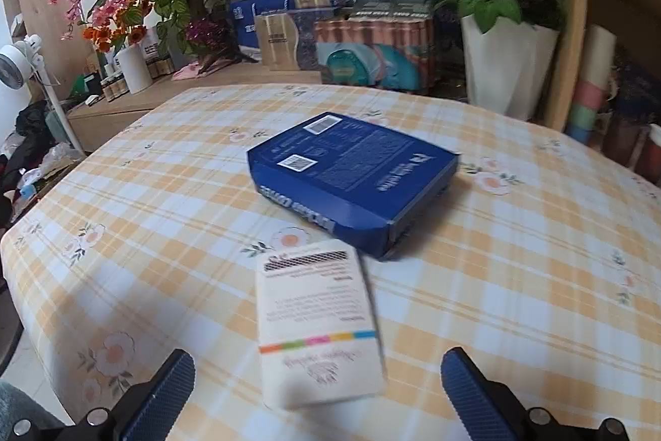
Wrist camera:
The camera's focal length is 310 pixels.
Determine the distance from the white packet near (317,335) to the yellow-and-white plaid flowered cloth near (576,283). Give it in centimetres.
21.2 centimetres
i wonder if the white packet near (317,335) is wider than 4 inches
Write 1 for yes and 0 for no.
0
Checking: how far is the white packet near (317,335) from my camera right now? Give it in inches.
6.9 inches
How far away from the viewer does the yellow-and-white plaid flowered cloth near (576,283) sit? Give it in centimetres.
18.7 centimetres
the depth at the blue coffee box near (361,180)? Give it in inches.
8.6 inches
